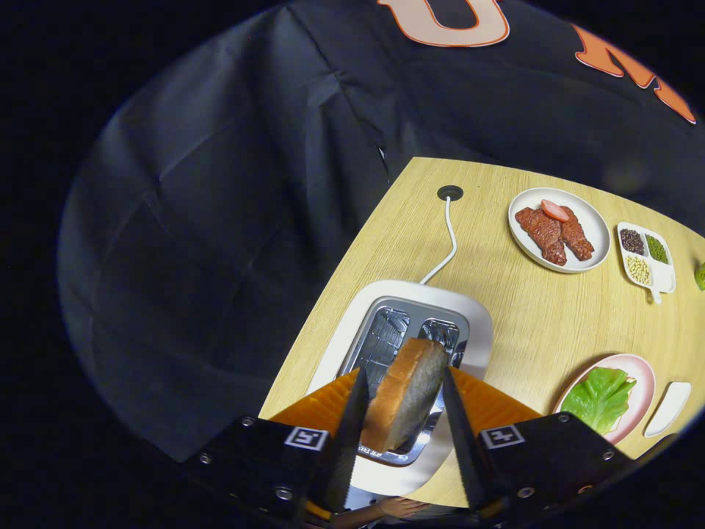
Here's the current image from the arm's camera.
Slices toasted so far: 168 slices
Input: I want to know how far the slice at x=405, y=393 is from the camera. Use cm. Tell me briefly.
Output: The depth is 10.5 cm.
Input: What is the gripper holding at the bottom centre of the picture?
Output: It is holding a slice of bread.
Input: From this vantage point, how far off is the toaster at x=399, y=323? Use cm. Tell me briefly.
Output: 18.4 cm from the camera.
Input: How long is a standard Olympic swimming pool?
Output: 50 metres
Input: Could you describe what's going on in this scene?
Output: A gripper is holding a piece of bread over a toaster on a light wooden table. Around it are a plate of what looks like cooked meat, a divided dish of small round items and a plate with a green leaf. Dark fabric with orange-edged lettering hangs behind the table.
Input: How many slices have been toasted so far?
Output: 168 slices
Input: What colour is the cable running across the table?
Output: The cable is white.
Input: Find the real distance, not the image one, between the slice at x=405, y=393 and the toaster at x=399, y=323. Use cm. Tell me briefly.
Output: Around 8.3 cm.
